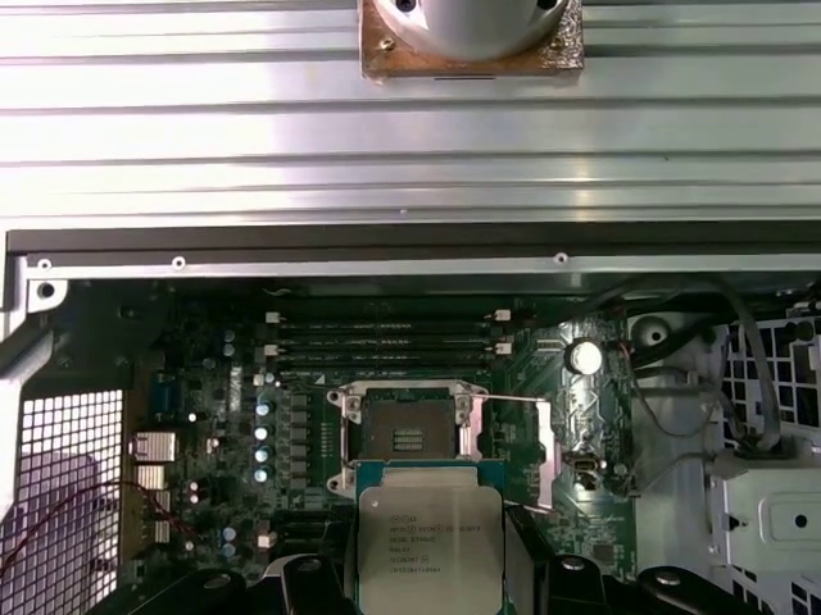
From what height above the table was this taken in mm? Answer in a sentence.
The lens's height over the table is 348 mm.
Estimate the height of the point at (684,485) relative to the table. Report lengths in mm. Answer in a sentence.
Measured up from the table, the point at (684,485) is at 0 mm.
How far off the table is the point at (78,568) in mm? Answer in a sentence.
Measured up from the table, the point at (78,568) is at 86 mm.
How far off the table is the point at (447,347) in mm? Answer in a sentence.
The point at (447,347) is 21 mm above the table.
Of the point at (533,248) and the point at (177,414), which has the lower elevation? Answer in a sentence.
The one that's lower is the point at (177,414).
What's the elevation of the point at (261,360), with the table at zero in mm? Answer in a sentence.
Measured up from the table, the point at (261,360) is at 22 mm.
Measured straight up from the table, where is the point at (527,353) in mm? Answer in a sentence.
Relative to the table, the height of the point at (527,353) is 18 mm.
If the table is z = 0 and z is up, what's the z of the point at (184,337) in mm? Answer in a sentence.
Measured up from the table, the point at (184,337) is at 19 mm.
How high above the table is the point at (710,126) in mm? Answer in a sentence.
Measured up from the table, the point at (710,126) is at 0 mm.
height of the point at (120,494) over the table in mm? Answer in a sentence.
Measured up from the table, the point at (120,494) is at 53 mm.
